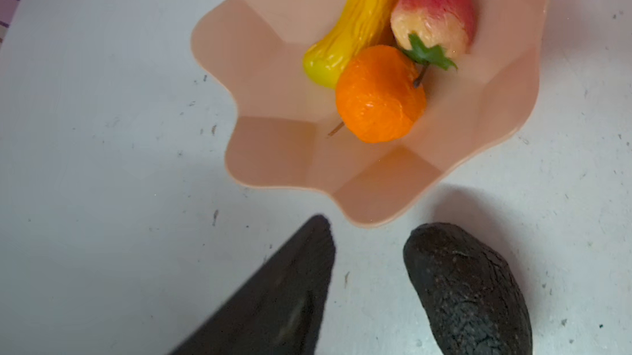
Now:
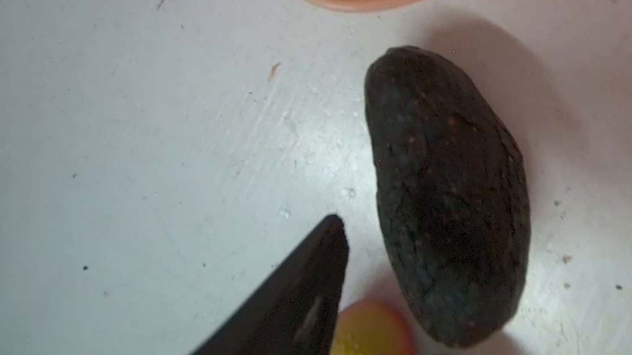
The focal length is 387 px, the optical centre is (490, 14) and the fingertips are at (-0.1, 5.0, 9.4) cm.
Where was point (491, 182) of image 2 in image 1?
[486, 285]
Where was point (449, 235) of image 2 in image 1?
[472, 327]
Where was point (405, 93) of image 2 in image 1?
[426, 254]
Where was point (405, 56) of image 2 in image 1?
[421, 232]
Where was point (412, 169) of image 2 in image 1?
[442, 298]
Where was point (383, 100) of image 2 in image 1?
[416, 264]
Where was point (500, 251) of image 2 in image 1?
[503, 324]
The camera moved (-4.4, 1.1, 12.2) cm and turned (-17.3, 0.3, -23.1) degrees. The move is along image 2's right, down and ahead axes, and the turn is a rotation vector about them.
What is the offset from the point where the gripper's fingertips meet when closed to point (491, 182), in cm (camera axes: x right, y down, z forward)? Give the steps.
In image 1: (486, 285)
Lens distortion: small, but non-square pixels can throw off triangulation
Depth by eye ≈ 12.0 cm
Right of the camera ≈ 0.0 cm
Down from the camera ≈ 4.9 cm
Offset = (right, down, depth) - fingertips = (0.0, 4.9, 12.0) - (-0.1, 5.0, 9.4) = (0.1, -0.1, 2.6) cm
Between the fingers? no
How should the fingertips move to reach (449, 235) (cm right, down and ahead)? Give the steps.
In image 1: (472, 327)
Lens distortion: small, but non-square pixels can throw off triangulation
Depth by eye ≈ 11.5 cm
Right of the camera ≈ -1.2 cm
Down from the camera ≈ 6.2 cm
Offset = (right, down, depth) - fingertips = (-1.2, 6.2, 11.5) - (-0.1, 5.0, 9.4) = (-1.1, 1.2, 2.1) cm
Between the fingers? no
